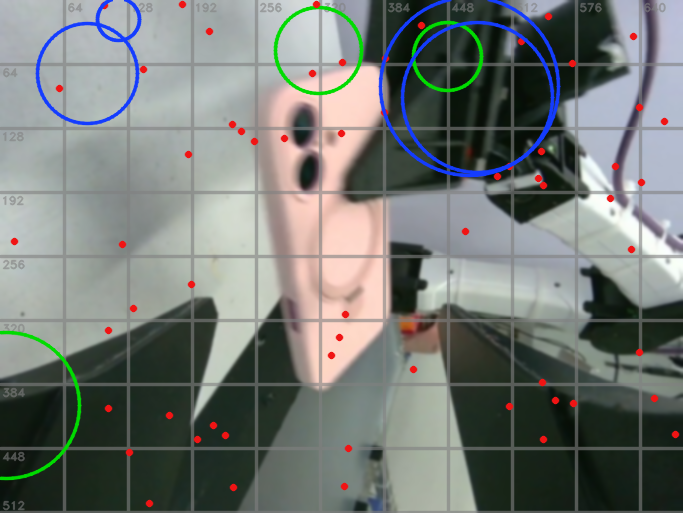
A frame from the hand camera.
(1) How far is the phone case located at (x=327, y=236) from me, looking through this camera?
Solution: 0.182 metres
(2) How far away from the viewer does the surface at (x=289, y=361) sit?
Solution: 0.528 metres
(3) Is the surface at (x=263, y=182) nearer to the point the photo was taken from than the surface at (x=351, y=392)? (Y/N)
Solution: Y
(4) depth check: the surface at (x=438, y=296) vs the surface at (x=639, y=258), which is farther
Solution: the surface at (x=438, y=296)
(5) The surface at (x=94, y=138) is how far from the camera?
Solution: 0.270 metres
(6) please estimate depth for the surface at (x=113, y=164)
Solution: 0.284 metres
